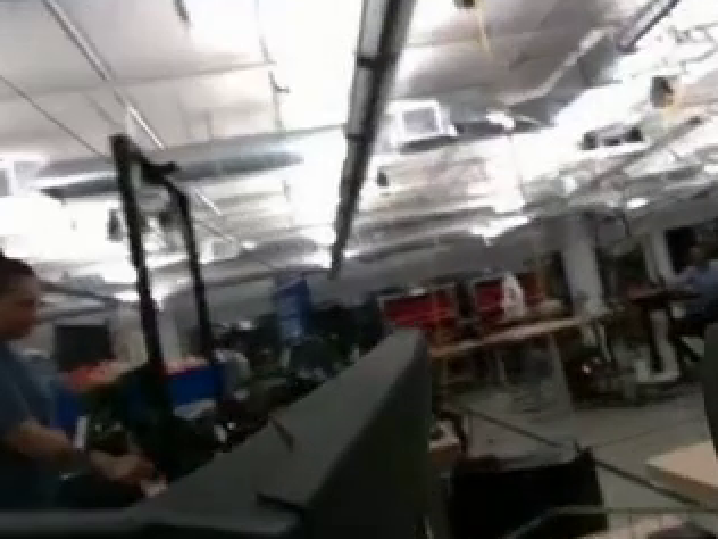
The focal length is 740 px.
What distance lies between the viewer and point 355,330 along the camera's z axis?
5.31 metres

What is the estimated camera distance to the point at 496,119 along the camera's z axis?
5116 millimetres

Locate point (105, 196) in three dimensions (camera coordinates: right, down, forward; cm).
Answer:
(-165.0, -49.4, 530.9)

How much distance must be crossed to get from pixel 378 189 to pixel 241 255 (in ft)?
3.51

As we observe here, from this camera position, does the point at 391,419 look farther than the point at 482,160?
No

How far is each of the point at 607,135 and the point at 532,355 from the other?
1698mm

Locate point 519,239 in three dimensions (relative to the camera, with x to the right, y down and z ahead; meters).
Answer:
(1.185, -0.217, 5.298)

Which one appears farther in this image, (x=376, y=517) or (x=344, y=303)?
(x=344, y=303)

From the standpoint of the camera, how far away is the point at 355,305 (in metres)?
5.37

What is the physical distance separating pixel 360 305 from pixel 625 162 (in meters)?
2.21

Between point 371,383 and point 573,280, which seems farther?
point 573,280

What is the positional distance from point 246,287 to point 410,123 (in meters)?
1.61

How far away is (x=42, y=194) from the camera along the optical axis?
16.977 ft

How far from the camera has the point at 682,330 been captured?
475.5 centimetres

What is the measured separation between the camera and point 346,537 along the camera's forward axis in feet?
0.22

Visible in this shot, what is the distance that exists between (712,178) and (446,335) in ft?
7.43

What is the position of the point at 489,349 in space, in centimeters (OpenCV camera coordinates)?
(94.8, 57.1, 522.1)

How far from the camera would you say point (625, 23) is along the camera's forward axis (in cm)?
402.9

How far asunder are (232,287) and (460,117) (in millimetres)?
1971

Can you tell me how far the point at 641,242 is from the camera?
5.05 meters

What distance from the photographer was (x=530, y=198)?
5.30 metres
